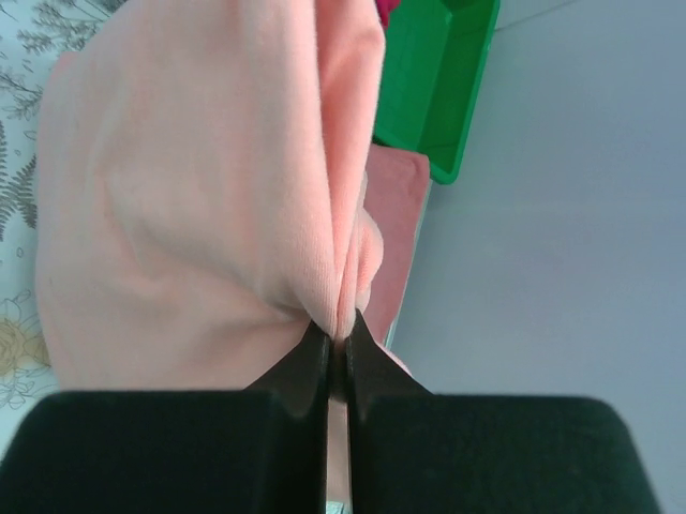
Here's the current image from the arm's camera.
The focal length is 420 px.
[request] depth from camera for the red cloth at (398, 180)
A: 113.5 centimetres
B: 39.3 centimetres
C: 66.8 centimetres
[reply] B
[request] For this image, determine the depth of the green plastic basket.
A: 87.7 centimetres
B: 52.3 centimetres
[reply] B
